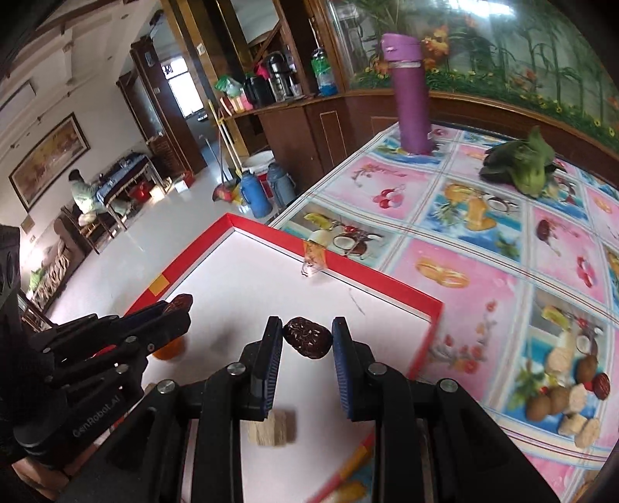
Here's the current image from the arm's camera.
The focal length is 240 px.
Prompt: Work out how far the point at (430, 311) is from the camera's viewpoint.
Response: About 0.160 metres.

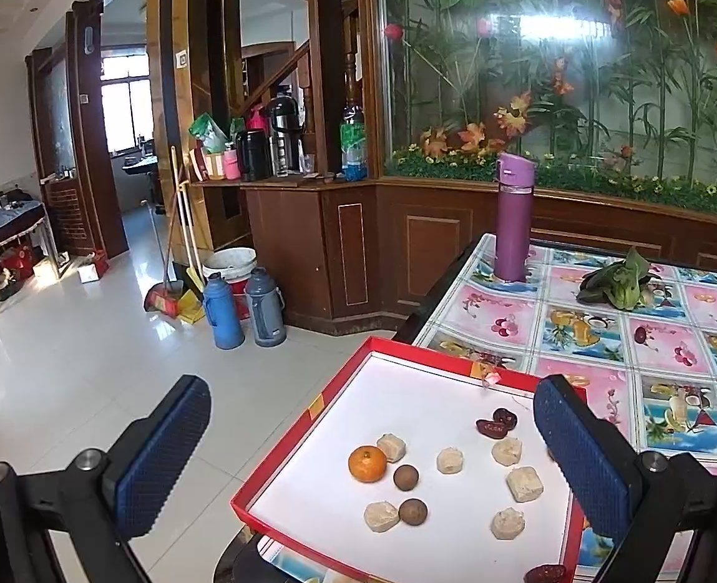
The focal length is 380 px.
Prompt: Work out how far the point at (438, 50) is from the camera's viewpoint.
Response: About 1.276 metres.

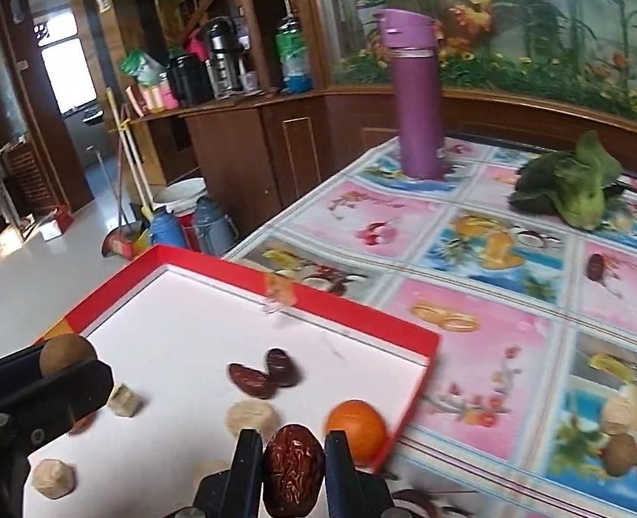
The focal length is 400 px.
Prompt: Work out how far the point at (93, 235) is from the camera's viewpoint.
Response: About 2.548 metres.

